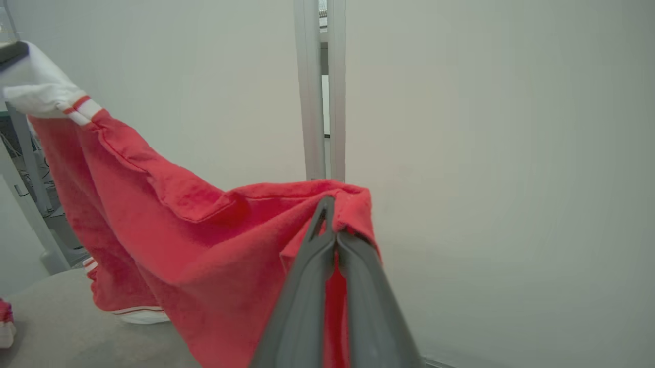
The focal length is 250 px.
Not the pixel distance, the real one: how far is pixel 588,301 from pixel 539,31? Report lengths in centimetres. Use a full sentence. Pixel 539,31 lies at a distance from pixel 588,301 of about 42.9 centimeters.
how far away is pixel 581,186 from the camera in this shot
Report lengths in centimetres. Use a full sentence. Along the camera's viewing axis, pixel 581,186 is 34.8 centimeters out.
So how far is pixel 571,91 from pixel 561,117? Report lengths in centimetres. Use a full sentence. Between pixel 571,91 and pixel 561,117, the distance is 3.3 centimeters.
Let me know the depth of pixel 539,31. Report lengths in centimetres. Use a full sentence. In camera coordinates, pixel 539,31 has a depth of 30.7 centimeters.
